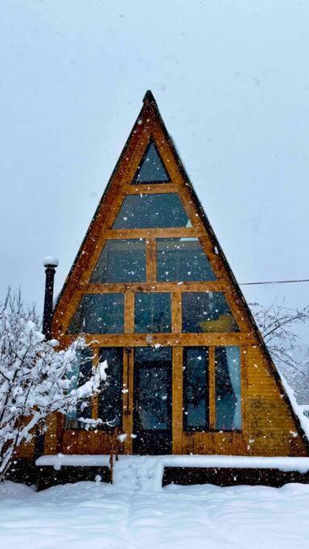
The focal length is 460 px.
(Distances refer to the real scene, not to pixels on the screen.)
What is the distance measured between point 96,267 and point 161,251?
1.54 metres

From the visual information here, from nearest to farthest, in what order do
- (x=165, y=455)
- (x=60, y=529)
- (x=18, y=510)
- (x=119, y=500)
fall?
(x=60, y=529) < (x=18, y=510) < (x=119, y=500) < (x=165, y=455)

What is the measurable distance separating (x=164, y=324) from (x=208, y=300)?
112 cm

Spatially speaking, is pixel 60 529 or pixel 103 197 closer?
pixel 60 529

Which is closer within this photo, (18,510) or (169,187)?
(18,510)

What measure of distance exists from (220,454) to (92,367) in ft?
10.5

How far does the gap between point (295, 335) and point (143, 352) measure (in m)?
10.6

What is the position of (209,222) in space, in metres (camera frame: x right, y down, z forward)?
(1.22, -1.17, 10.20)

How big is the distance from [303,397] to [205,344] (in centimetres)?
4876

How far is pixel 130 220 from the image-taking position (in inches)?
421

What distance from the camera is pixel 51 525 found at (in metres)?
5.38

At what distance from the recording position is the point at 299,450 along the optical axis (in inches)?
366

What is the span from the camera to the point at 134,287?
1033 cm

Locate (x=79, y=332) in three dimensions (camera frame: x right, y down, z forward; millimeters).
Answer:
(-1699, 1310, 10311)

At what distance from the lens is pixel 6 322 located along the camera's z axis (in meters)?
7.38

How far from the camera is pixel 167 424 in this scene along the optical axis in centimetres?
980

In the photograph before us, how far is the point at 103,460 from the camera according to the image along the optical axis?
9.25m

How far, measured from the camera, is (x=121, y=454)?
967cm

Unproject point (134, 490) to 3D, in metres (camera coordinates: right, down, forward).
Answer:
(-0.37, 4.12, 8.69)

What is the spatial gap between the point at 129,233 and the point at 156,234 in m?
0.63

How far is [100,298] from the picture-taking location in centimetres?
1044

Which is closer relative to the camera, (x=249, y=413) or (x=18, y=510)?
(x=18, y=510)

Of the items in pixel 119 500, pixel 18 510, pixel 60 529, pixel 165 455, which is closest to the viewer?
pixel 60 529
